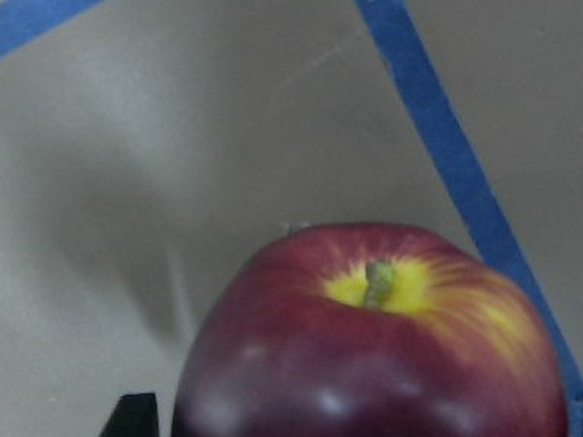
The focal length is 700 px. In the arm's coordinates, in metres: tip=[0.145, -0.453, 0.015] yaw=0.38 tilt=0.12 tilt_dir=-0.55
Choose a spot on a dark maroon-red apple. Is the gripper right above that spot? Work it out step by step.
Dark maroon-red apple: at (371, 374)
Spot straight below the gripper: (367, 405)
Offset right in the image ≈ -0.004 m
Offset up in the image ≈ 0.023 m
Image right, in the arm's axes = (cos(yaw), sin(yaw)) = (cos(0.38), sin(0.38)) = (0.929, 0.371)
Image up, in the arm's axes = (-sin(yaw), cos(yaw)) = (-0.371, 0.929)
Move = offset right × image right + offset up × image up = -0.004 × (0.929, 0.371) + 0.023 × (-0.371, 0.929) = (-0.012, 0.020) m
Target = tip + move = (0.145, -0.453) + (-0.012, 0.020) = (0.133, -0.433) m
Length of the move = √((-0.012)² + 0.020²) = 0.023 m
Lined up (within 0.02 m)? 0.023 ≥ 0.02, so no
